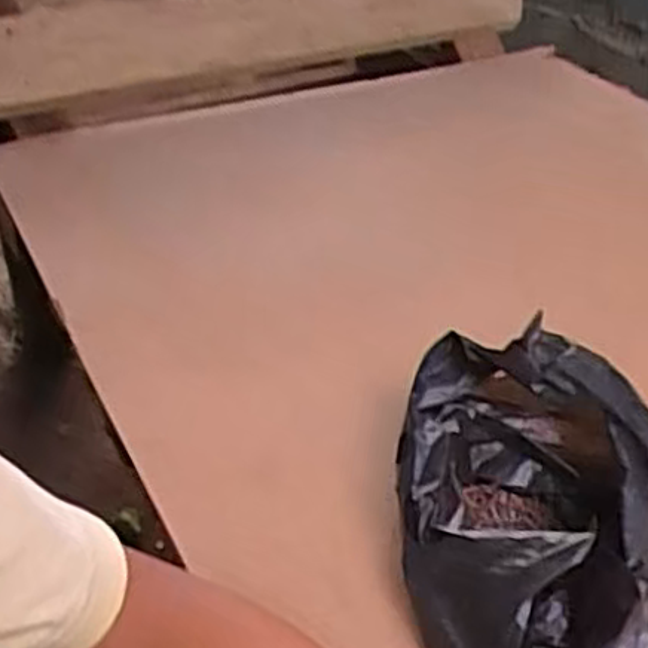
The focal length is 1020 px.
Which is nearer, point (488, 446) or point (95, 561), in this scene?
point (95, 561)

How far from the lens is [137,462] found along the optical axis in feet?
2.102

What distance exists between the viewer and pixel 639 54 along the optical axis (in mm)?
1672

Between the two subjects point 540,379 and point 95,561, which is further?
point 540,379

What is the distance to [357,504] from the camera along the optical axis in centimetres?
61.3

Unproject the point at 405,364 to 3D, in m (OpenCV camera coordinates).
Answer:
(0.058, 0.030, 0.734)

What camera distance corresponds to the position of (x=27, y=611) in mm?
345

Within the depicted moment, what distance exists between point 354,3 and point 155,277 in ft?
1.423

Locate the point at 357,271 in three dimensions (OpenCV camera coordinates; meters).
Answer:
(0.028, -0.044, 0.864)

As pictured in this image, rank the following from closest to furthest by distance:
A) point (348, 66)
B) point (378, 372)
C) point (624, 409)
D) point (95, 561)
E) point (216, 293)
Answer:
point (95, 561), point (624, 409), point (378, 372), point (216, 293), point (348, 66)

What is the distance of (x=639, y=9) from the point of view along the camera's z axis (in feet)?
5.510

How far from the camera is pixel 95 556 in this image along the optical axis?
374 mm

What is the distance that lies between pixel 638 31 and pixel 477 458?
1.293m

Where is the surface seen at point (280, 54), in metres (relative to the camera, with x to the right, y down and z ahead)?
(-0.045, -0.281, 1.085)

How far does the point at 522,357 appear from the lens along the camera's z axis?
58.5cm

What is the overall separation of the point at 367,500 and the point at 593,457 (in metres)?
0.137

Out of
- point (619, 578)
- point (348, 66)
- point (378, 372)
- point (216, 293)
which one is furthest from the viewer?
point (348, 66)

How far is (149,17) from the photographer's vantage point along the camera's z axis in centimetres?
104.3

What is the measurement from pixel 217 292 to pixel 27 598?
487mm

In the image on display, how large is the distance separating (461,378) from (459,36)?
1.967 feet

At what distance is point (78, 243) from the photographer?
2.698 feet

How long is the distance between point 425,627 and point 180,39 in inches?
27.92

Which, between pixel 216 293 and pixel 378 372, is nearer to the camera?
pixel 378 372
